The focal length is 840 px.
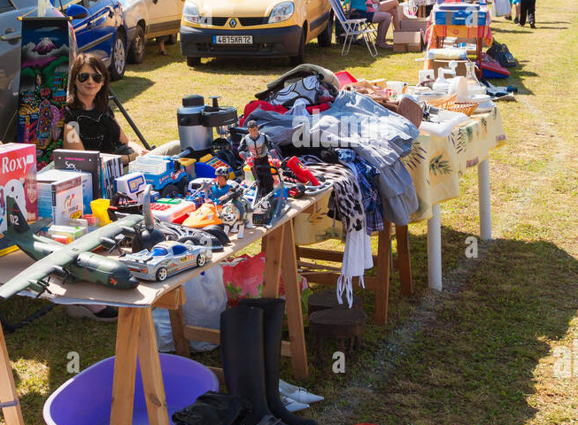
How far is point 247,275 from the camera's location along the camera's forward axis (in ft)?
15.2

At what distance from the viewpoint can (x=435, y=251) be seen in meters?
5.35

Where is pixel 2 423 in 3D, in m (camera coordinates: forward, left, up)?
(3.99, 1.30, -0.96)

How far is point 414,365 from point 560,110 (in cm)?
683

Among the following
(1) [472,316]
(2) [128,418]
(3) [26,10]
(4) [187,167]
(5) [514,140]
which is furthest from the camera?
(5) [514,140]

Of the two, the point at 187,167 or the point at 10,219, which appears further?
the point at 187,167

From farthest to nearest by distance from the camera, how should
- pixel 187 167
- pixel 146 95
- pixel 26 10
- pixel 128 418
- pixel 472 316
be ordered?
pixel 146 95 → pixel 26 10 → pixel 472 316 → pixel 187 167 → pixel 128 418

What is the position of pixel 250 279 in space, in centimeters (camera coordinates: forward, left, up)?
(466, 21, -36)

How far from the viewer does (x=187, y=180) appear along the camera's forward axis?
393cm

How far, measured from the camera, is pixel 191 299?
4.60 metres

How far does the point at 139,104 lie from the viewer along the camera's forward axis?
10527 mm

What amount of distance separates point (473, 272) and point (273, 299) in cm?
215

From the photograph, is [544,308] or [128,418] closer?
[128,418]

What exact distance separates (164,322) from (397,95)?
2112mm

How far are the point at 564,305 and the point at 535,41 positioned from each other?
40.8 ft

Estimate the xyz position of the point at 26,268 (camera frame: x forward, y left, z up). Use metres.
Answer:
(3.03, 0.91, -0.19)

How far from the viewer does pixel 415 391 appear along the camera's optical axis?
4.17 metres

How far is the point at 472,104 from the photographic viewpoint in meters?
5.87

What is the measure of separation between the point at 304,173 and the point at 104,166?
38.7 inches

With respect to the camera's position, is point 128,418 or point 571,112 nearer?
point 128,418

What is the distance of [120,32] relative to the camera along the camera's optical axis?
1246 centimetres

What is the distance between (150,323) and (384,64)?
1141cm

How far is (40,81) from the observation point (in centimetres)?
567
